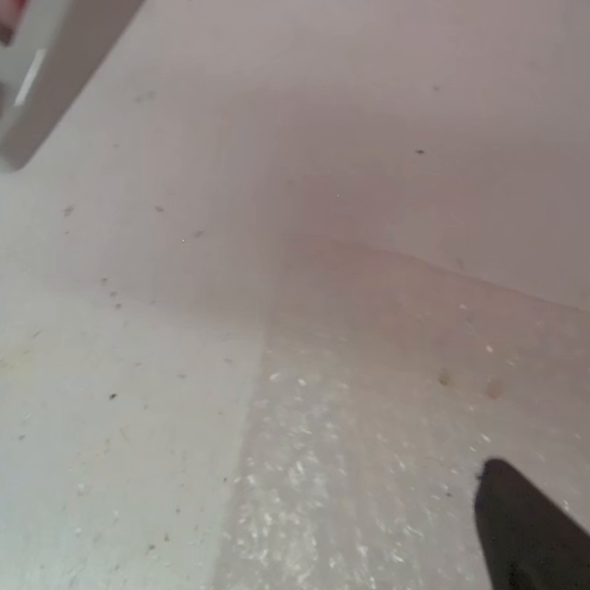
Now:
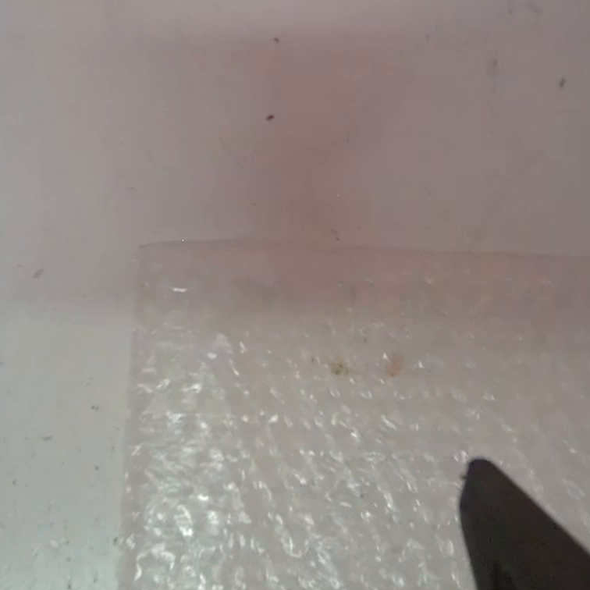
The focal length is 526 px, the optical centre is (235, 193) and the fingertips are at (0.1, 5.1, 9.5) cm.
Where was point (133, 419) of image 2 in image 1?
[262, 378]
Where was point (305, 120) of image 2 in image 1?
[449, 162]
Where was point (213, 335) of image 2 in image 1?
[344, 324]
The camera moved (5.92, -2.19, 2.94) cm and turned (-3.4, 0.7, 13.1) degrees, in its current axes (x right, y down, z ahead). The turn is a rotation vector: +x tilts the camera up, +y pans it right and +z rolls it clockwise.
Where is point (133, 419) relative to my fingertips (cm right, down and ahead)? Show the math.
In image 1: (262, 378)
Lens distortion: small
Corrected for the turn = (262, 378) rotated by (3.4, -0.7, -13.1) degrees = (292, 334)
Shift in x = 292 − 133 = 159 px
Pixels from centre = 292 − 235 = 57 px
Depth = (focal length × move right − pixels from centre × move ahead) / shift = (526 × 5.92 − 57 × 2.94) / 159 = (3113.92 − 167.58) / 159 = 2946.34 / 159 = 18.5 cm
Right of the camera ≈ -3.6 cm
Down from the camera ≈ 7.4 cm
From the fingertips = (right, down, depth) − fingertips = (-3.6, 7.4, 18.5) − (0.1, 5.1, 9.5) = (-3.7, 2.3, 9.0) cm
Between the fingers? no
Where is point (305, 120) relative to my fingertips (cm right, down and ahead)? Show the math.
In image 1: (449, 162)
Lens distortion: small
Corrected for the turn = (449, 162) rotated by (3.4, -0.7, -13.1) degrees = (427, 84)
Shift in x = 427 − 305 = 122 px
Pixels from centre = 427 − 235 = 192 px
Depth = (focal length × move right − pixels from centre × move ahead) / shift = (526 × 5.92 − 192 × 2.94) / 122 = (3113.92 − 564.48) / 122 = 2549.44 / 122 = 20.9 cm
Right of the camera ≈ 2.8 cm
Down from the camera ≈ -2.7 cm
From the fingertips = (right, down, depth) − fingertips = (2.8, -2.7, 20.9) − (0.1, 5.1, 9.5) = (2.7, -7.8, 11.4) cm
Between the fingers? no
